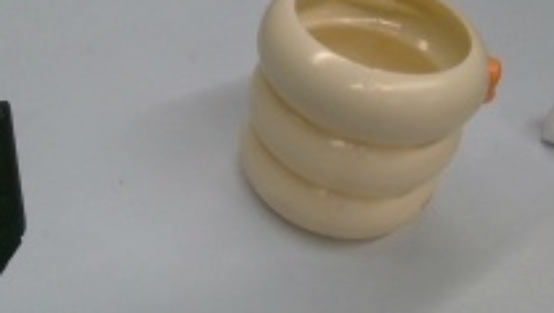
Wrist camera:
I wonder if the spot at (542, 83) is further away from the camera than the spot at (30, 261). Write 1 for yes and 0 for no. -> 1
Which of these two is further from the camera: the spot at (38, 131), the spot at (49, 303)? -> spot at (38, 131)
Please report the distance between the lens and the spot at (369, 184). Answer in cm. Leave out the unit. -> 25.2
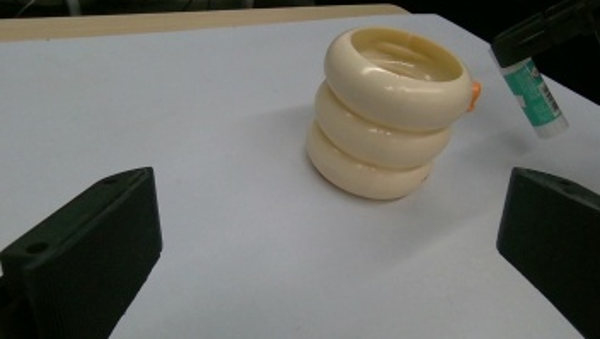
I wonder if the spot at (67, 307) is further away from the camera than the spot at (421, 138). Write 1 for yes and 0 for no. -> 0
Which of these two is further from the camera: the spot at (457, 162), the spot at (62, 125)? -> spot at (457, 162)
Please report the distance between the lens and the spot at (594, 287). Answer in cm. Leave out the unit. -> 7.1
